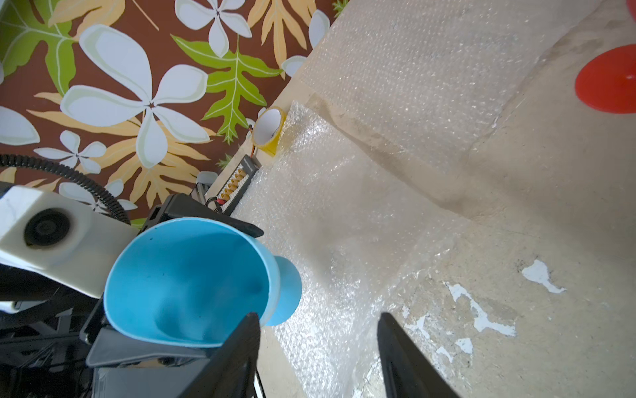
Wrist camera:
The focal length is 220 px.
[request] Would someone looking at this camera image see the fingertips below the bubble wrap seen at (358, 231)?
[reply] Yes
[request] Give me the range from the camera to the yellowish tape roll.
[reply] About 48.7 cm
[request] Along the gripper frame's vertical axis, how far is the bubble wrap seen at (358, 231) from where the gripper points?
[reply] Down 10.4 cm
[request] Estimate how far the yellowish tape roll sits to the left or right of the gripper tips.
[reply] Left 11.4 cm
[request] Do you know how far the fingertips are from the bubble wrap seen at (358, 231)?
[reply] About 24.9 cm
